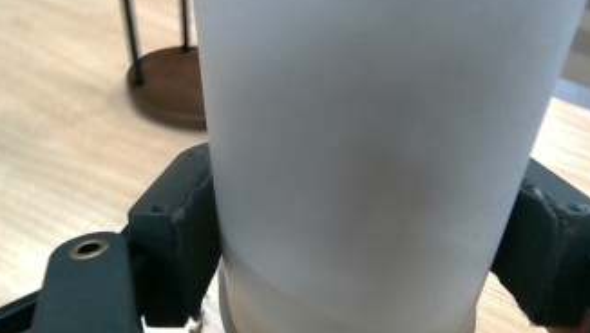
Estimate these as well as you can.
Measured point to point, the surface at x=174, y=20 and the surface at x=319, y=163 are 402mm apart.
The surface at x=174, y=20 sits 405mm from the camera.
The estimated depth of the surface at x=62, y=160 from the camera is 241mm.
From the viewpoint of this photo, the surface at x=523, y=192 is 75mm away.
Along the camera's viewing axis, the surface at x=319, y=163 is 54mm out.
In this image, the depth of the surface at x=390, y=270 is roughly 63mm.
